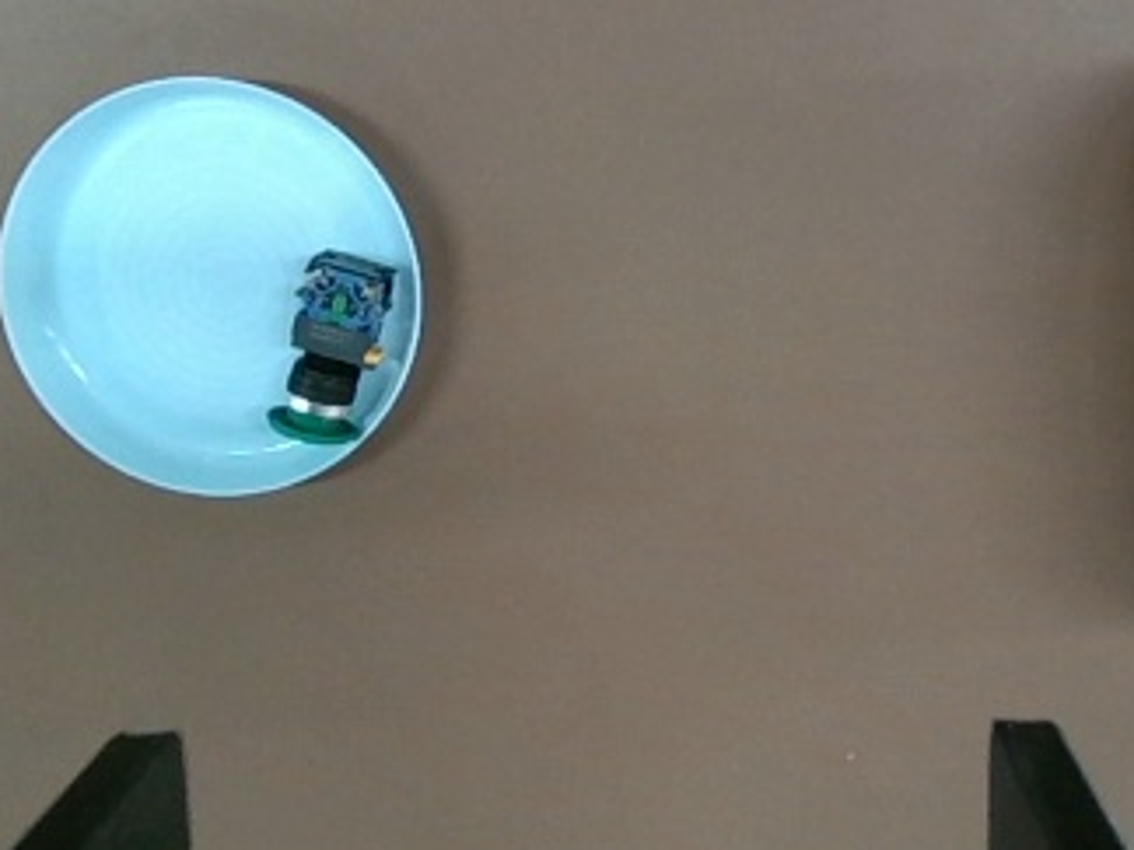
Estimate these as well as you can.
[INFO] the blue plate measured width (millimeters): 186
